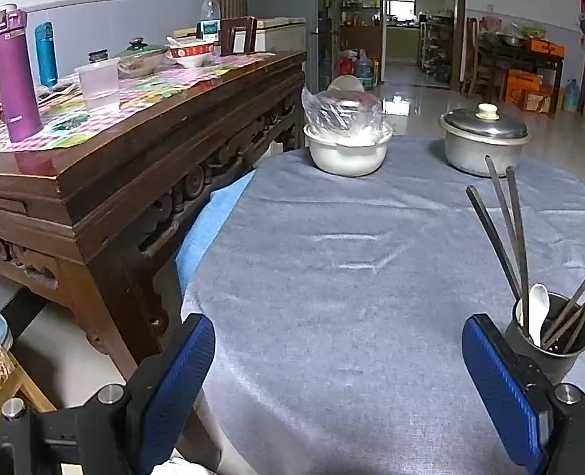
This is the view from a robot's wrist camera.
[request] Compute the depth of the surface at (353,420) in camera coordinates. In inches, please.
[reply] 12.3
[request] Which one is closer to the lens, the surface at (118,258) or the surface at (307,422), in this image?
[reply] surface at (307,422)
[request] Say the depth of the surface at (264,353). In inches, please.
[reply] 15.2
